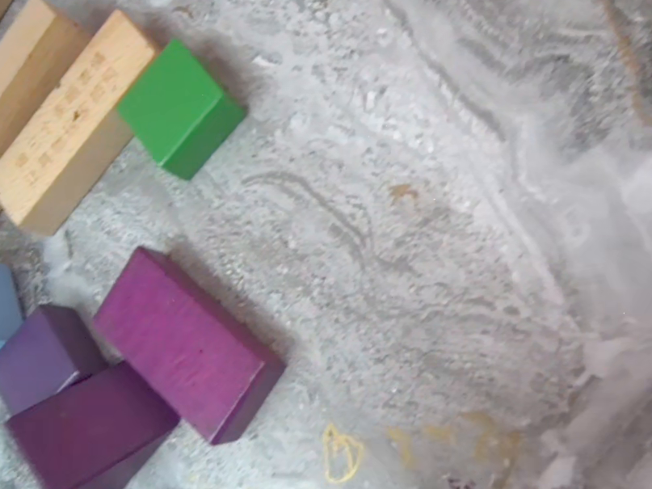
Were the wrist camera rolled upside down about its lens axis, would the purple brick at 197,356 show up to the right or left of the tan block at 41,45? left
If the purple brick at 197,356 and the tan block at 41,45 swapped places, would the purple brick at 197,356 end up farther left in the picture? yes
